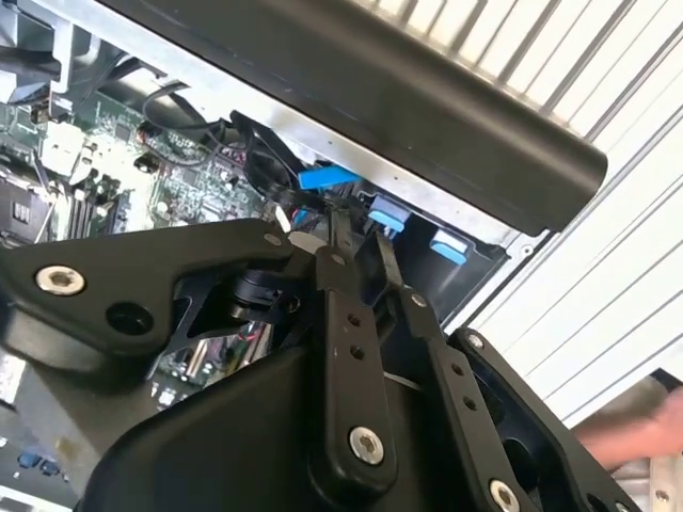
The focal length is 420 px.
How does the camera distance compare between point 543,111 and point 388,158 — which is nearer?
point 388,158

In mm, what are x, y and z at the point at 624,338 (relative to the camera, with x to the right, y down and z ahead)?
(271, 80, 398)

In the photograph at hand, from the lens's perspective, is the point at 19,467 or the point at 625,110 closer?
the point at 625,110

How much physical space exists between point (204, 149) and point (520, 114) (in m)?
0.247

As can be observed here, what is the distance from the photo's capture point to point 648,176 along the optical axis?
0.312 metres

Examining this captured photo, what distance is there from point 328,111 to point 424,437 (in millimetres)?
112

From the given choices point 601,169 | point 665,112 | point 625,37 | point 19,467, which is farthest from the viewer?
point 19,467

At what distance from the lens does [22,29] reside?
218mm

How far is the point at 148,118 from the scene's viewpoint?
32.0 cm

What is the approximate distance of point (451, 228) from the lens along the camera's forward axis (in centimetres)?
18.3

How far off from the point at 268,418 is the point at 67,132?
35.8 centimetres

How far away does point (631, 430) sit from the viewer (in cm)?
62.4

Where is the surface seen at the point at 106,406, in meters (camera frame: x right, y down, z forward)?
(-0.037, 0.024, 0.066)

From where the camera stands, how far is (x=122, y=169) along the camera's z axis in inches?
13.62

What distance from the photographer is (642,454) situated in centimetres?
61.7

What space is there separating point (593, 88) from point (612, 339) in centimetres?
24.3

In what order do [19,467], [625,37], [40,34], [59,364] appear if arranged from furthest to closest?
[19,467]
[625,37]
[40,34]
[59,364]

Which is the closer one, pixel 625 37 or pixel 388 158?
pixel 388 158

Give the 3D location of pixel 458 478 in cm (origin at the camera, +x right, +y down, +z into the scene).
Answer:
(2.0, 3.8, 7.1)

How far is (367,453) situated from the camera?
2.56 inches

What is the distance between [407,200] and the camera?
16.4 centimetres

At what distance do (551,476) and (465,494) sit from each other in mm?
31

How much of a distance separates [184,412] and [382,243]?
0.105 meters
